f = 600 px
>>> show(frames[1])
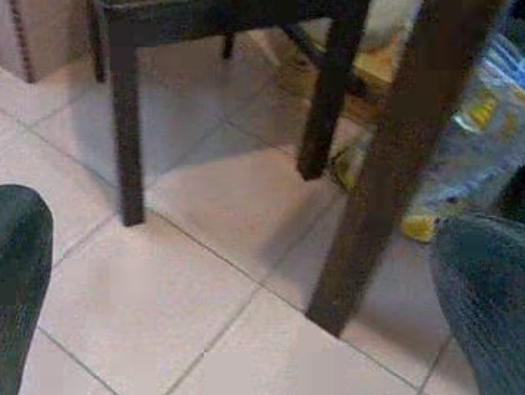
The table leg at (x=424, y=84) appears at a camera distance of 554 mm.
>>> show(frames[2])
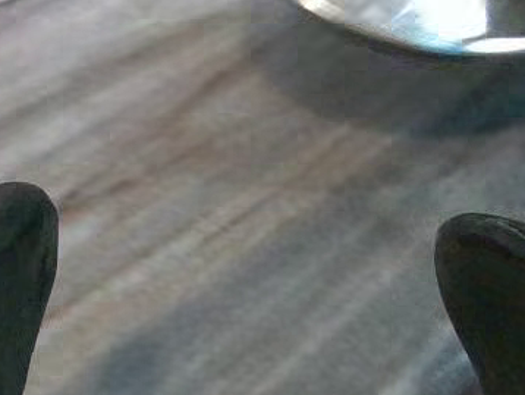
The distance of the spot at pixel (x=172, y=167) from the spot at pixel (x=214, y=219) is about 31 mm.
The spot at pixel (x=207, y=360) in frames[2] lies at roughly 152 mm from the camera.
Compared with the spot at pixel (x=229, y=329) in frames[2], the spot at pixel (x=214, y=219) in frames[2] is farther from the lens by 29 mm.
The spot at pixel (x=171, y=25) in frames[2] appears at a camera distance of 278 mm.
